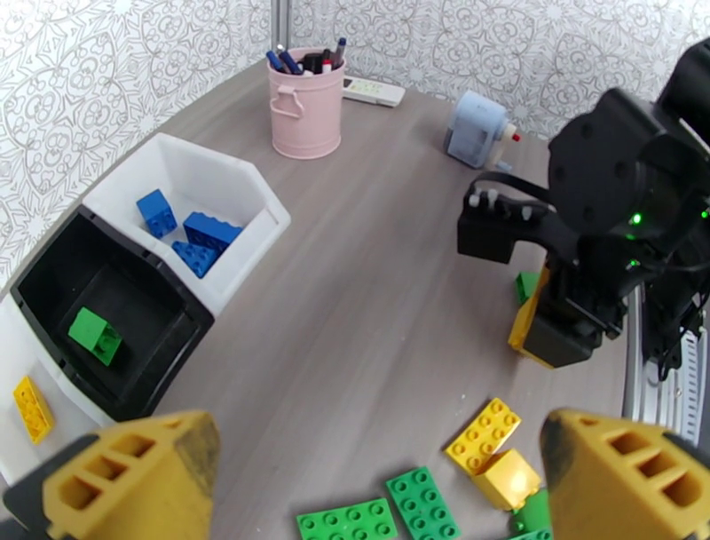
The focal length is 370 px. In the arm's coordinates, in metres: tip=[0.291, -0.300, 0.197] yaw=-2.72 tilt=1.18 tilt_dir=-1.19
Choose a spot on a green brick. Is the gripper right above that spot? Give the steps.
Green brick: at (368, 520)
Spot straight below the gripper: (351, 487)
Offset right in the image ~ 0.011 m
Offset up in the image ~ -0.026 m
Image right, in the arm's axes = (cos(yaw), sin(yaw)) = (cos(-2.72), sin(-2.72)) = (-0.912, -0.409)
Image up, in the arm's axes = (-sin(yaw), cos(yaw)) = (0.409, -0.912)
Move = offset right * image right + offset up * image up = 0.011 * (-0.912, -0.409) + (-0.026) * (0.409, -0.912) = (-0.021, 0.019) m
Goal = tip + move = (0.291, -0.300) + (-0.021, 0.019) = (0.270, -0.281) m
Length of the move = sqrt((-0.021)**2 + 0.019**2) = 0.028 m
Lined up (within 0.02 m)? 0.028 >= 0.02, so no
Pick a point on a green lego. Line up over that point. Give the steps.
Green lego: at (425, 512)
Spot straight below the gripper: (351, 487)
Offset right in the image ~ 0.051 m
Offset up in the image ~ -0.022 m
Image right, in the arm's axes = (cos(yaw), sin(yaw)) = (cos(-2.72), sin(-2.72)) = (-0.912, -0.409)
Image up, in the arm's axes = (-sin(yaw), cos(yaw)) = (0.409, -0.912)
Move = offset right * image right + offset up * image up = 0.051 * (-0.912, -0.409) + (-0.022) * (0.409, -0.912) = (-0.056, -0.001) m
Goal = tip + move = (0.291, -0.300) + (-0.056, -0.001) = (0.235, -0.301) m
Length of the move = sqrt((-0.056)**2 + (-0.001)**2) = 0.056 m
Lined up before moving (within 0.02 m)? 0.056 >= 0.02, so no
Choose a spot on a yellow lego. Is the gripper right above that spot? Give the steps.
Yellow lego: at (492, 428)
Spot straight below the gripper: (351, 487)
Offset right in the image ~ 0.110 m
Offset up in the image ~ 0.043 m
Image right, in the arm's axes = (cos(yaw), sin(yaw)) = (cos(-2.72), sin(-2.72)) = (-0.912, -0.409)
Image up, in the arm's axes = (-sin(yaw), cos(yaw)) = (0.409, -0.912)
Move = offset right * image right + offset up * image up = 0.110 * (-0.912, -0.409) + 0.043 * (0.409, -0.912) = (-0.083, -0.084) m
Goal = tip + move = (0.291, -0.300) + (-0.083, -0.084) = (0.208, -0.384) m
Length of the move = sqrt((-0.083)**2 + (-0.084)**2) = 0.118 m
Lined up (within 0.02 m)? 0.118 >= 0.02, so no
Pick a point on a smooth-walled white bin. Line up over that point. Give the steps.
Smooth-walled white bin: at (198, 178)
Spot straight below the gripper: (351, 487)
Offset right in the image ~ -0.171 m
Offset up in the image ~ 0.267 m
Image right, in the arm's axes = (cos(yaw), sin(yaw)) = (cos(-2.72), sin(-2.72)) = (-0.912, -0.409)
Image up, in the arm's axes = (-sin(yaw), cos(yaw)) = (0.409, -0.912)
Move = offset right * image right + offset up * image up = -0.171 * (-0.912, -0.409) + 0.267 * (0.409, -0.912) = (0.265, -0.174) m
Goal = tip + move = (0.291, -0.300) + (0.265, -0.174) = (0.556, -0.474) m
Length of the move = sqrt(0.265**2 + (-0.174)**2) = 0.317 m
Lined up before moving (within 0.02 m)? 0.317 >= 0.02, so no
